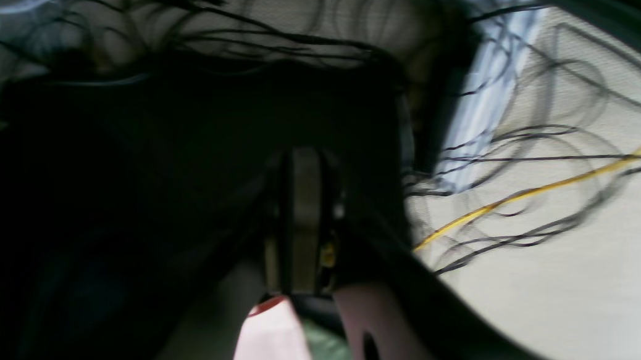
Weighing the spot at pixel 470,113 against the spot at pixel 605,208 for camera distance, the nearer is the spot at pixel 470,113.
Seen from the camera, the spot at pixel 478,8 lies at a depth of 18.9 inches.
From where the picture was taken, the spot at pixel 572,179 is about 26.6 inches away.
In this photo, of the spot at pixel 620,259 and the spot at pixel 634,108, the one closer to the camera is the spot at pixel 634,108.
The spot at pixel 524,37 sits 18.9 inches from the camera.
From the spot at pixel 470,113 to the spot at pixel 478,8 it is 5.9 inches.
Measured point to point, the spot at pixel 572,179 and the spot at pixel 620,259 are 9.9 inches apart.
